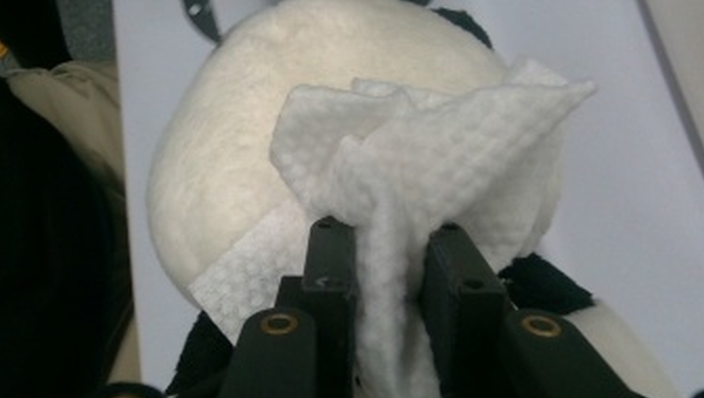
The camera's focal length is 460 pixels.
From the look of it, the crumpled white wipe at (438, 133) is 93 millimetres from the camera.
The image puts the spot at pixel (430, 325) at a depth of 86 millimetres.
Going straight from the spot at pixel (430, 325) to the spot at pixel (350, 200) covers 29 millimetres.
